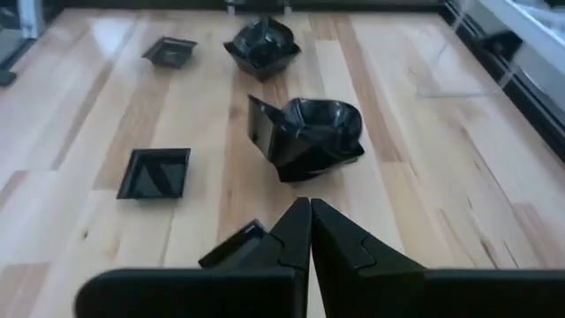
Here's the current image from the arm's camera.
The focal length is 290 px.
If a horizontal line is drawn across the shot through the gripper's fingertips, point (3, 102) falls above it.
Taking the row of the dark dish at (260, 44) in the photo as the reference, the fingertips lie below it.
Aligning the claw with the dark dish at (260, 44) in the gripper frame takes 0.04 metres to the left and 0.07 metres up.
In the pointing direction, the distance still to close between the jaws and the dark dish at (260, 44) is 0.35 metres.
